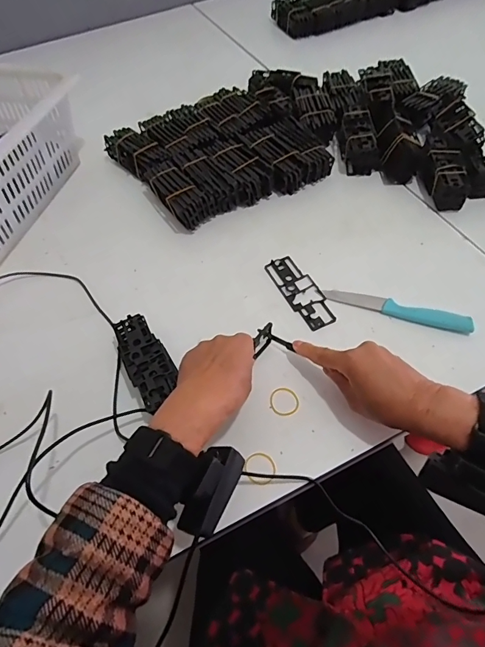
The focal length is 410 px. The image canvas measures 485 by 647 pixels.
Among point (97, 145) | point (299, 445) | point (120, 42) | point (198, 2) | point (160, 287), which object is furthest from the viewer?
point (198, 2)

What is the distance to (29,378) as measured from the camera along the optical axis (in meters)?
0.486

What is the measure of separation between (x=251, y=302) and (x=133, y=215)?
26.1cm

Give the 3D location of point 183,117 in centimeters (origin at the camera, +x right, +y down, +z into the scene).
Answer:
(-10.3, -36.2, 71.6)

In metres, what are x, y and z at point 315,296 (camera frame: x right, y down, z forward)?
(0.094, -0.034, 0.522)

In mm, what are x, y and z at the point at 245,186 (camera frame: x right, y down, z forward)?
(4, -201, 598)

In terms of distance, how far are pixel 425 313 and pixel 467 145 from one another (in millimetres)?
306

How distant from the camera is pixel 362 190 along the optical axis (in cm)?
63.7

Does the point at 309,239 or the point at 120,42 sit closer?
the point at 309,239

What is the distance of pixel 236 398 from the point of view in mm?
357

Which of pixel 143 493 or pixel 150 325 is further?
pixel 150 325

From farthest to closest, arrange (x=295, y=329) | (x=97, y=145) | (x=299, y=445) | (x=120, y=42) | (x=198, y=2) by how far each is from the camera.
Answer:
1. (x=198, y=2)
2. (x=120, y=42)
3. (x=97, y=145)
4. (x=295, y=329)
5. (x=299, y=445)

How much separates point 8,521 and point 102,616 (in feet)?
0.666

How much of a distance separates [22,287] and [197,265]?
0.798 ft

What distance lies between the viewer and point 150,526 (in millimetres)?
275

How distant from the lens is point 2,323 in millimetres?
534

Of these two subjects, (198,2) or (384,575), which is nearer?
(384,575)

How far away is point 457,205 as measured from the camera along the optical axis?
1.915 feet

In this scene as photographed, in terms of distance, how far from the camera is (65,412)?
1.505ft

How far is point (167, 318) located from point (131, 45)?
0.775m

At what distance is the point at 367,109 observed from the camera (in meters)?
0.663

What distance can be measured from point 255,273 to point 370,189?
244 mm

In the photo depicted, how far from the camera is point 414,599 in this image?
0.427m
